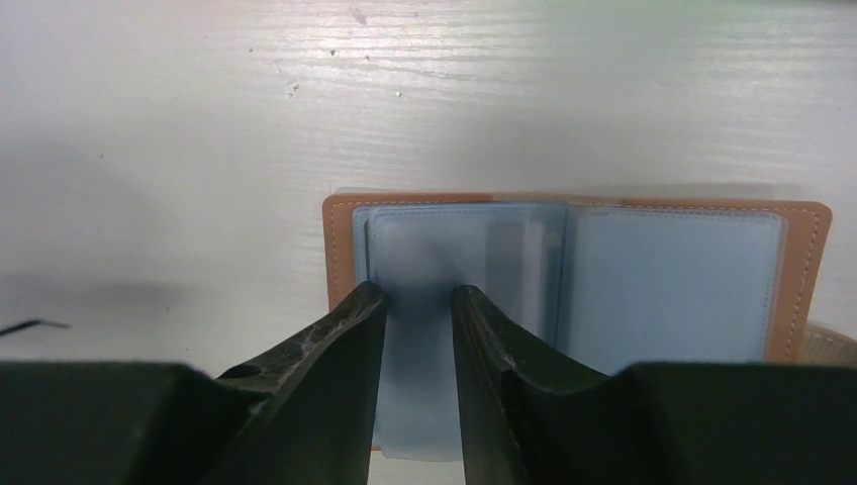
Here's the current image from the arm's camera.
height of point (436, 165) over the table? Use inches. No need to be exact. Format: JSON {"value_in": 0}
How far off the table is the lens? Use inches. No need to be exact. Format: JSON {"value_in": 6}
